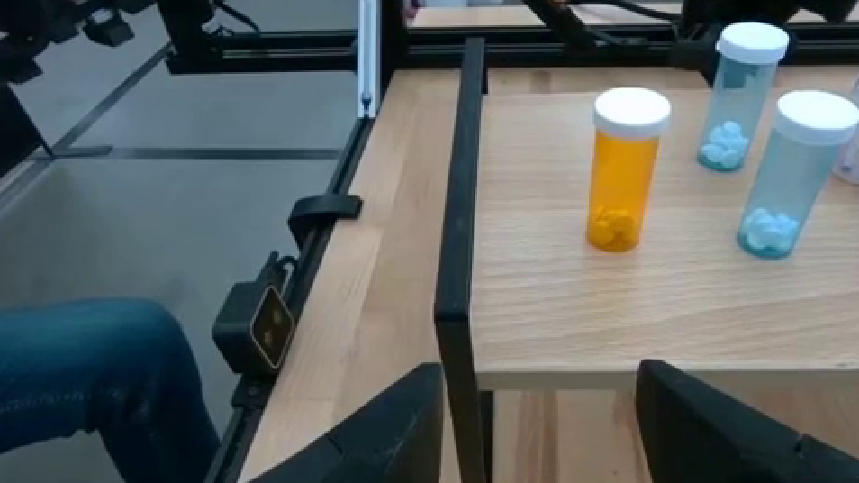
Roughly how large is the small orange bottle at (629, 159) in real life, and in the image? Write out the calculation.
Actual size ≈ 6.4 cm
Edges: (623, 252), (634, 86)
Size in the image = √((634 − 623)² + (252 − 86)²) = 166 px
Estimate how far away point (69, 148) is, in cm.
212.6
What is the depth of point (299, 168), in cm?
196.1
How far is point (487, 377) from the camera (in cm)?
20.4
